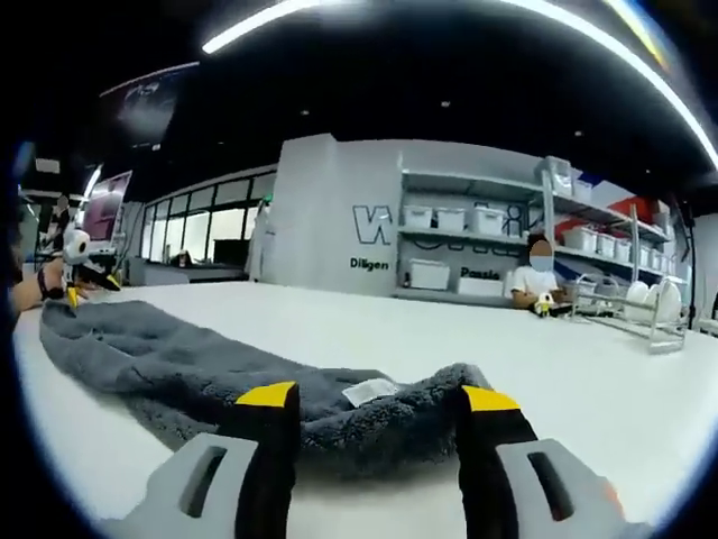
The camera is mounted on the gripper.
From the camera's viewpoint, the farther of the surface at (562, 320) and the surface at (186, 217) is the surface at (186, 217).
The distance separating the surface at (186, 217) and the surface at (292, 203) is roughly 3.41 metres.
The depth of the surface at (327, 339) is 0.38 metres.
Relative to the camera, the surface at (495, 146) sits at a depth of 2.44 metres.
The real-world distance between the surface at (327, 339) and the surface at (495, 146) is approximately 3.25 metres.
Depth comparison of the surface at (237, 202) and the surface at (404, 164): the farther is the surface at (237, 202).
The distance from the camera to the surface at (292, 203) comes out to 2.74 metres.
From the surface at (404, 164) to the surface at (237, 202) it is 3.00 metres.
